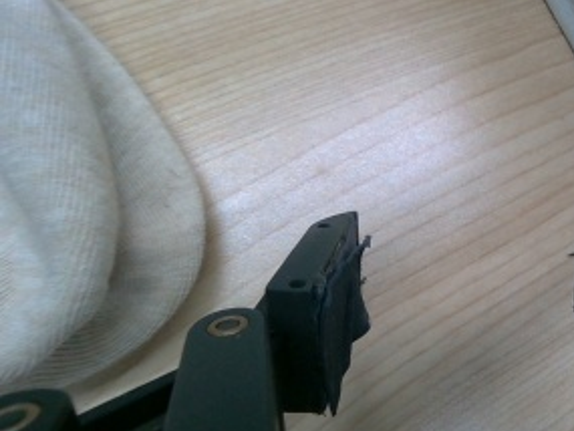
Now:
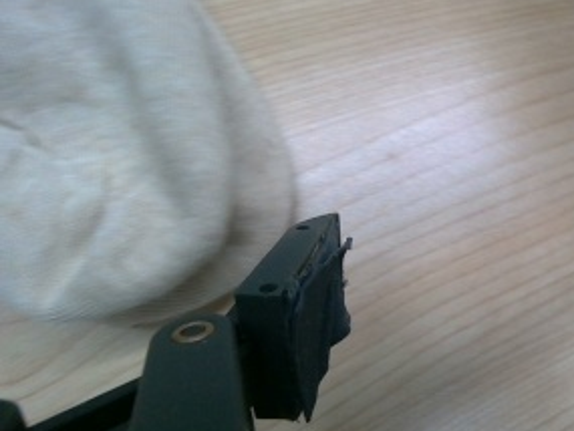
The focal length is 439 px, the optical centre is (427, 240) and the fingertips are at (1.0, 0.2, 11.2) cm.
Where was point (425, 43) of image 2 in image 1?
[350, 42]
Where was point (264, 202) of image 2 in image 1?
[169, 241]
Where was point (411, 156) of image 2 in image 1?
[344, 168]
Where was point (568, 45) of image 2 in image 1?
[511, 28]
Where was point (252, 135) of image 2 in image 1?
[153, 166]
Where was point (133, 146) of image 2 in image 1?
out of view
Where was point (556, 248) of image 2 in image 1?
[517, 253]
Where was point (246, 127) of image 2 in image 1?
[145, 157]
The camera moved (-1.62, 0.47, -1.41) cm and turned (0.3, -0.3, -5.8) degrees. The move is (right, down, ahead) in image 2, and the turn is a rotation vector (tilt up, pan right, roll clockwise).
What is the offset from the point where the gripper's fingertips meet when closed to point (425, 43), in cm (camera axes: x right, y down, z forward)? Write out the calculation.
In image 1: (350, 42)
Lens distortion: small
Without the rotation = (350, 42) rotated by (-0.3, 0.3, 5.8) degrees = (373, 38)
Parallax in x = 373 − 425 = -52 px
Pixels from centre = 373 − 427 = -54 px
Depth = (focal length × move right − pixels from centre × move ahead) ÷ parallax = (439 × (-1.62) − (-54) × (-1.41)) ÷ (-52) = (-711.18 − 76.14) ÷ (-52) = -787.32 ÷ (-52) = 15.1 cm
Right of the camera = (x − centre x) × depth ÷ focal length = (425 − 427) × 15.1 ÷ 439 = -0.1 cm
Down from the camera = (y − centre y) × depth ÷ focal length = (43 − 240) × 15.1 ÷ 439 = -6.8 cm
Offset = (right, down, depth) − fingertips = (-0.1, -6.8, 15.1) − (1.0, 0.2, 11.2) = (-1.1, -7.0, 3.9) cm
Is that point where the fingertips would close? no
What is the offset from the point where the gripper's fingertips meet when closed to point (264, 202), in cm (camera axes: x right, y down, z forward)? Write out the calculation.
In image 1: (169, 241)
Lens distortion: small
Without the rotation = (169, 241) rotated by (-0.3, 0.3, 5.8) degrees = (173, 217)
Parallax in x = 173 − 264 = -91 px
Pixels from centre = 173 − 427 = -254 px
Depth = (focal length × move right − pixels from centre × move ahead) ÷ parallax = (439 × (-1.62) − (-254) × (-1.41)) ÷ (-91) = (-711.18 − 358.14) ÷ (-91) = -1069.32 ÷ (-91) = 11.8 cm
Right of the camera = (x − centre x) × depth ÷ focal length = (264 − 427) × 11.8 ÷ 439 = -4.4 cm
Down from the camera = (y − centre y) × depth ÷ focal length = (202 − 240) × 11.8 ÷ 439 = -1.0 cm
Offset = (right, down, depth) − fingertips = (-4.4, -1.0, 11.8) − (1.0, 0.2, 11.2) = (-5.4, -1.2, 0.6) cm
Is that point where the fingertips would close? no
